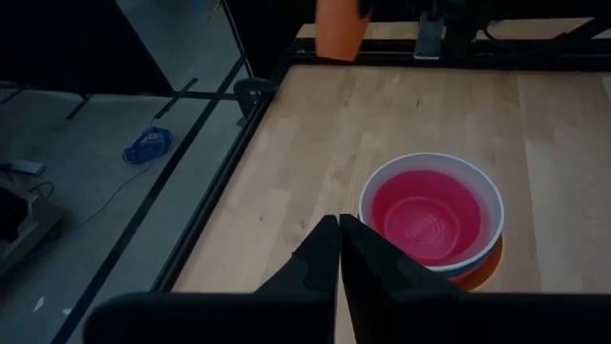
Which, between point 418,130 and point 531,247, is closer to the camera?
point 531,247

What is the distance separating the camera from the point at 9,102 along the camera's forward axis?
2653 mm

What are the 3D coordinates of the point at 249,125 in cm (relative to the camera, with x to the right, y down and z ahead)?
(-11.9, -10.1, 63.2)

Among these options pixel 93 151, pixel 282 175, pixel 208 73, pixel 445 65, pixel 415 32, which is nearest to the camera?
pixel 282 175

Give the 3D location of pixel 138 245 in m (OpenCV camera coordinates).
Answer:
(-0.835, 0.346, 1.516)

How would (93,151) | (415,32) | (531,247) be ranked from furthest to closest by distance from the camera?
1. (93,151)
2. (415,32)
3. (531,247)

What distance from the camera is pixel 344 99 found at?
2.131 ft

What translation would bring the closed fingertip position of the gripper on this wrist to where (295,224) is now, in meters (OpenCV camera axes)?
(-0.030, 0.059, 0.382)

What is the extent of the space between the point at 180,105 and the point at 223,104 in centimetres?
34.3

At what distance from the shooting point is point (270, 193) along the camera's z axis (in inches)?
21.14

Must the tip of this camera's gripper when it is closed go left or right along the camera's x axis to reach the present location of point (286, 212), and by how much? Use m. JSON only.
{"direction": "left", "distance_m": 0.044}

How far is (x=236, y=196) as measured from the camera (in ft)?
1.791

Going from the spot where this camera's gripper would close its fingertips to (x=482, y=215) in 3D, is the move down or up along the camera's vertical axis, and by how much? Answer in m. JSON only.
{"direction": "down", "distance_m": 0.028}

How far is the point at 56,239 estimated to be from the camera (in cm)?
163.0

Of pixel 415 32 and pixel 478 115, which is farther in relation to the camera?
pixel 415 32

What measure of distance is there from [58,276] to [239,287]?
1551 millimetres

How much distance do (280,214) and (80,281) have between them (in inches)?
57.16

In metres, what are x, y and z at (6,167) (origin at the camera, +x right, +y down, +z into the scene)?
(-2.006, -0.048, 2.033)

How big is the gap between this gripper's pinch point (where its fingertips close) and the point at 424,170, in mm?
324

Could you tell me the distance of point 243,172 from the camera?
0.577m

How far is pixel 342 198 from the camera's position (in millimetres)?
506

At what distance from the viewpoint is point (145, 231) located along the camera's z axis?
1.560 meters

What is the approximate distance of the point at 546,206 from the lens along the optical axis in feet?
1.423

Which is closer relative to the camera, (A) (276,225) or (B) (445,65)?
(A) (276,225)

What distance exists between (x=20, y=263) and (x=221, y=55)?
190.5 cm

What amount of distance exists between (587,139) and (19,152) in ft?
9.938

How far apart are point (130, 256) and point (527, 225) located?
1603 mm
